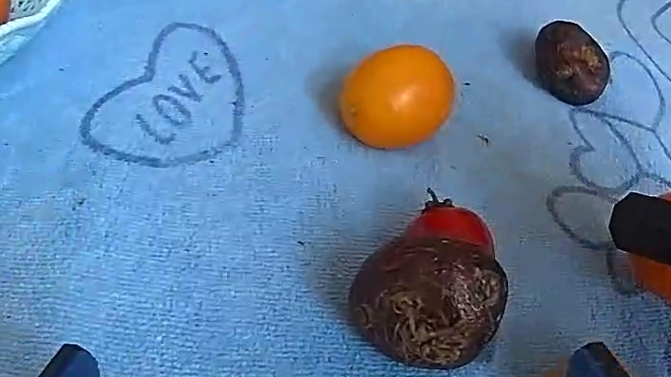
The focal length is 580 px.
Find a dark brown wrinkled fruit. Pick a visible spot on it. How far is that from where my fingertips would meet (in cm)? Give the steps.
Where the fingertips would meet: pixel (327, 340), depth ≈ 13.1 cm
Dark brown wrinkled fruit: pixel (426, 300), depth ≈ 14.2 cm
Ahead = object depth - fingertip depth = 14.2 - 13.1 = 1.1 cm
Right of the fingertips ≈ 2.5 cm
Down from the fingertips ≈ -0.7 cm
Total distance = sqrt(ahead^2 + right^2 + down^2) = sqrt(1.1^2 + 2.5^2 + (-0.7)^2) = 2.8 cm
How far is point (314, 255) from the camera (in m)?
0.179
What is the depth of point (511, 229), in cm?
20.1
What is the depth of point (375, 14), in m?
0.276
